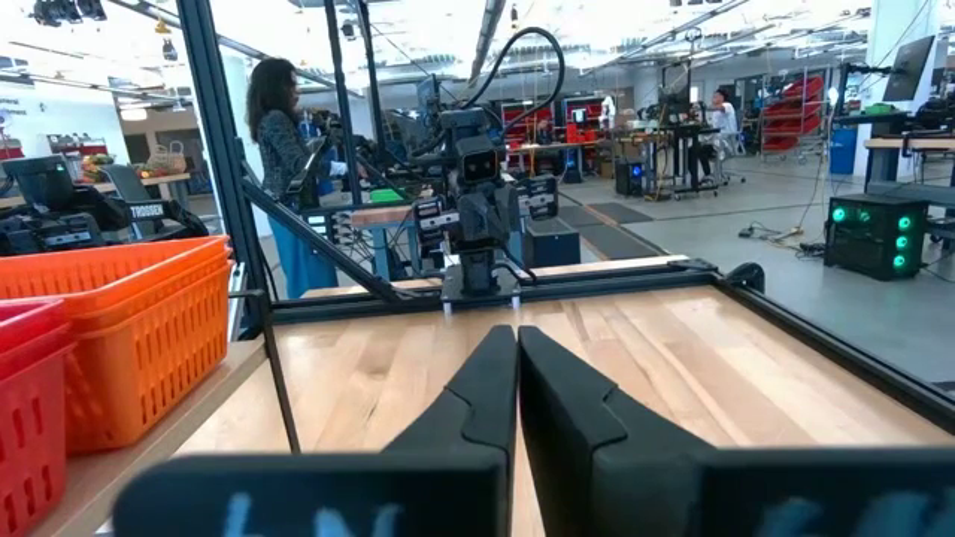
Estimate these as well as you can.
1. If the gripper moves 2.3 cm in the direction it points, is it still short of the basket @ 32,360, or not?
yes
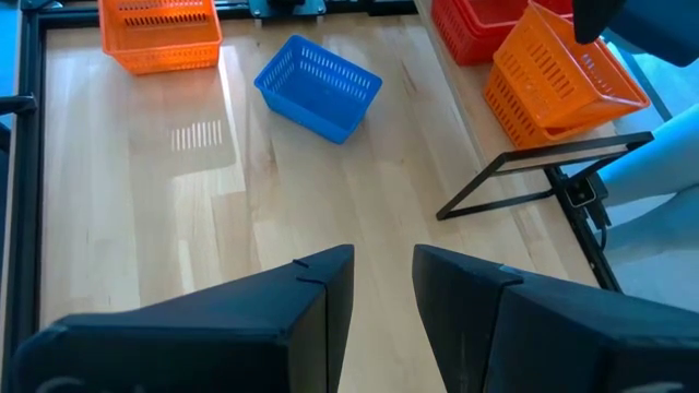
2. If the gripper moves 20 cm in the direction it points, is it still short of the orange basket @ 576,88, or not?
yes
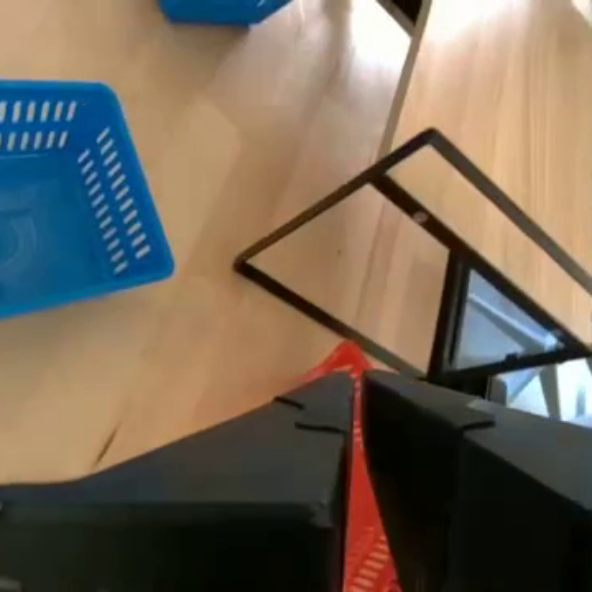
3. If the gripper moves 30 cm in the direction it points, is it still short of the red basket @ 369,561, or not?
no
